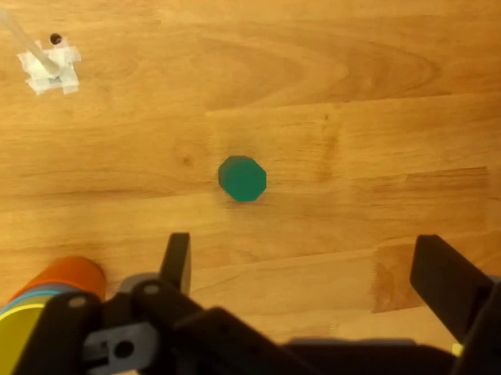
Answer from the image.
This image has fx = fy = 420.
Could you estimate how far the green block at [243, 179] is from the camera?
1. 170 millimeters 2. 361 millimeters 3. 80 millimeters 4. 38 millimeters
2
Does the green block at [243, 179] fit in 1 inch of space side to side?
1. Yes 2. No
2
